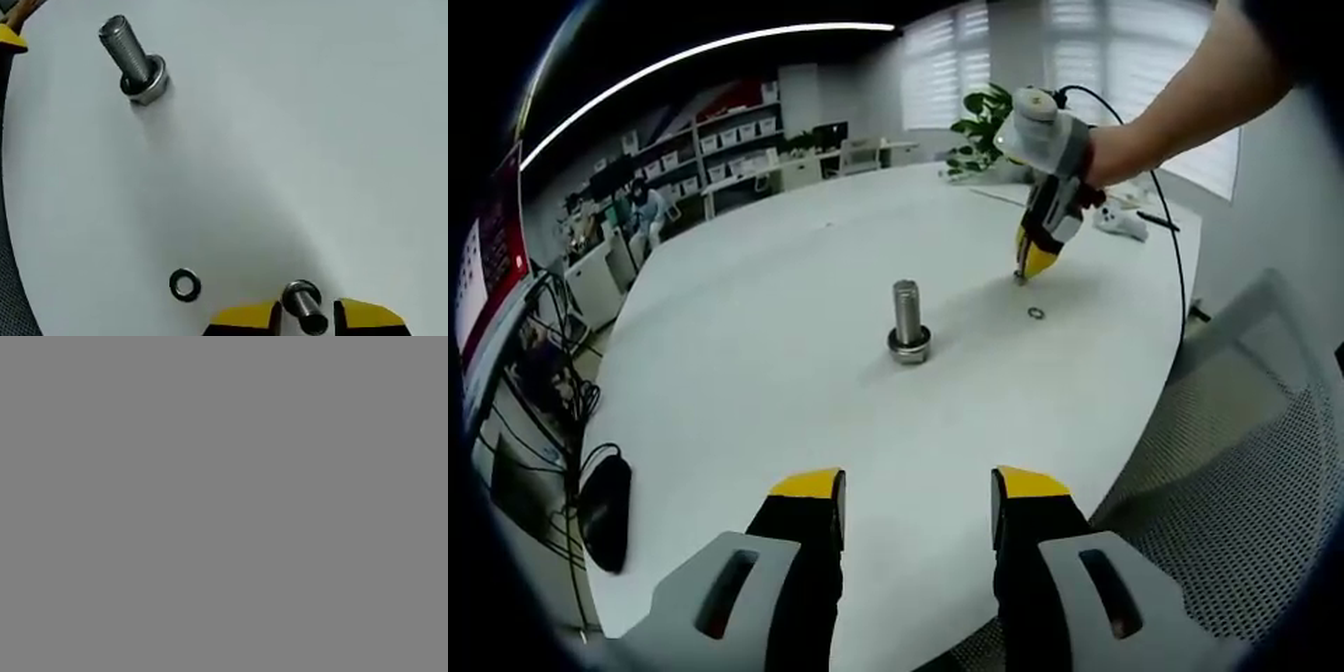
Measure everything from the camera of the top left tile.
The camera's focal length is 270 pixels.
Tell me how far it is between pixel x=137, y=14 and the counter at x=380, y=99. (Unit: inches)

Close to 9.7 inches.

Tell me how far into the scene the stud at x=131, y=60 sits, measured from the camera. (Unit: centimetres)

Looks like 15.4 centimetres.

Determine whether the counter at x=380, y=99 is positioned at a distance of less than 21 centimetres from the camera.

Yep.

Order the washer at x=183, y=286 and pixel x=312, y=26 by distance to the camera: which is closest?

The washer at x=183, y=286, it seems.

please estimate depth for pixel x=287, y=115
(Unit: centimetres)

Approximately 16.3 centimetres.

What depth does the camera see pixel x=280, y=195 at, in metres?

Maybe 0.148 metres.

